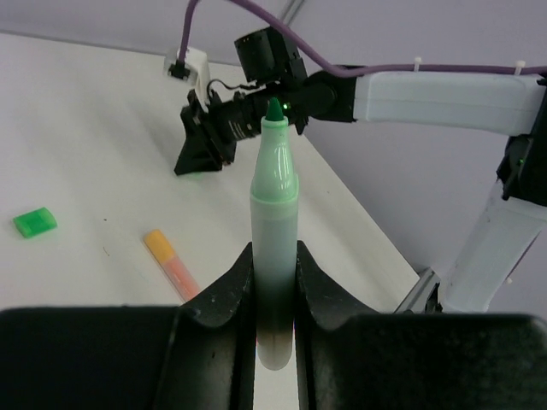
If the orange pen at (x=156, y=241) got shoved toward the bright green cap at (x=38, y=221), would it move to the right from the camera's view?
no
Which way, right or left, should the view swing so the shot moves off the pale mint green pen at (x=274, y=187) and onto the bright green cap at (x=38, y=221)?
left
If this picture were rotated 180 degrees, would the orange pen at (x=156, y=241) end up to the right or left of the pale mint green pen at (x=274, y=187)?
right
